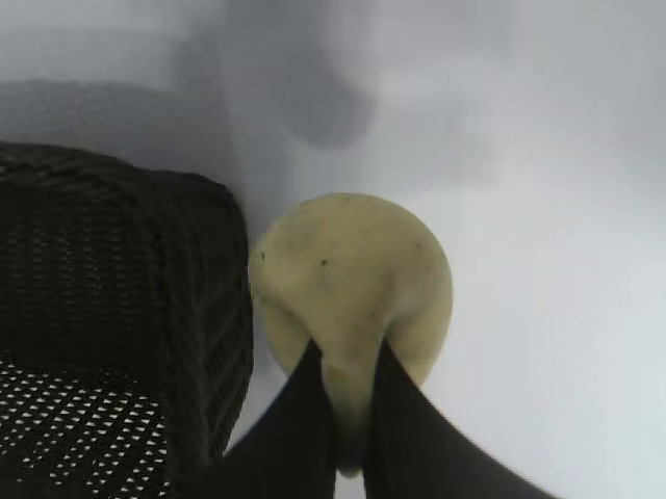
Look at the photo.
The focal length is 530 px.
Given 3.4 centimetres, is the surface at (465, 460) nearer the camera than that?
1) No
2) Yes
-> 1) No
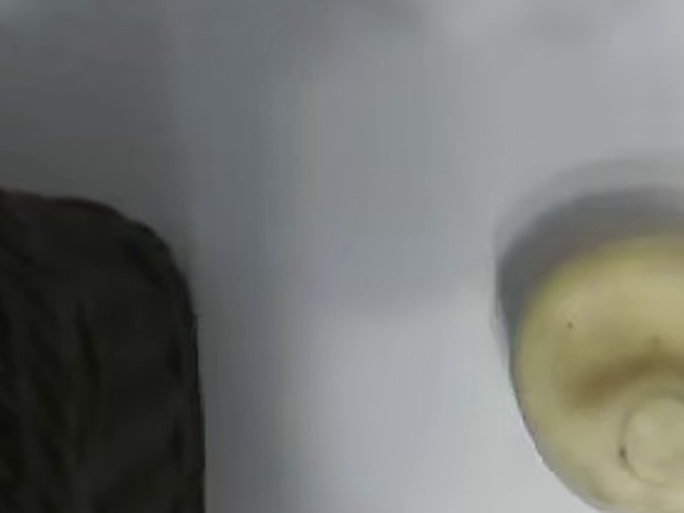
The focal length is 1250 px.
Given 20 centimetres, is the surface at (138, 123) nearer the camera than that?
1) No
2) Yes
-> 1) No
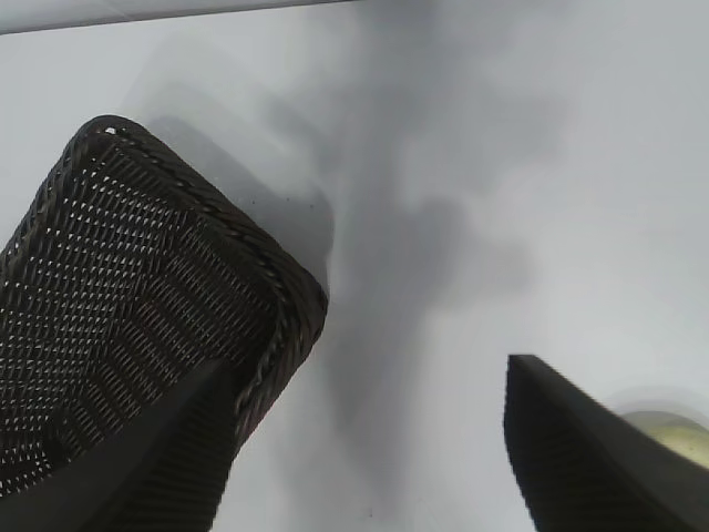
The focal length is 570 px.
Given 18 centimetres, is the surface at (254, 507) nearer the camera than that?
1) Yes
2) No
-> 2) No
